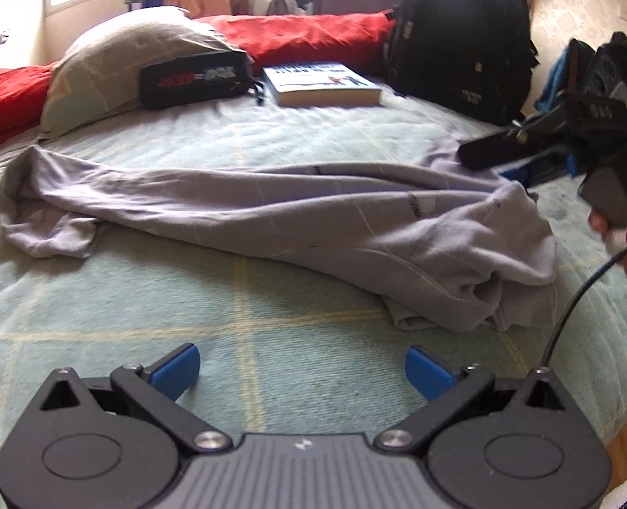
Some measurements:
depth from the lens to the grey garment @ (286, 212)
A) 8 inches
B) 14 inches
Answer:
A)
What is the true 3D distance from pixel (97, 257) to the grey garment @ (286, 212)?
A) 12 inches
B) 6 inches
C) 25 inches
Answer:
B)
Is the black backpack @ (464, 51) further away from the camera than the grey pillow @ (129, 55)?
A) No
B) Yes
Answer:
B)
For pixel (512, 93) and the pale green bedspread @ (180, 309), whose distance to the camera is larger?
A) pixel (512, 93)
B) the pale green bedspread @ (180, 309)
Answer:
A)
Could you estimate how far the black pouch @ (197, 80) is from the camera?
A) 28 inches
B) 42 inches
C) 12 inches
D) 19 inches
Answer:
D)
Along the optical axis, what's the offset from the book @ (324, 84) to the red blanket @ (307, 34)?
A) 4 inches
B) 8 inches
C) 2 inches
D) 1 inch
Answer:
B)
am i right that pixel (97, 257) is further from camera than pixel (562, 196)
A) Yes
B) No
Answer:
B)
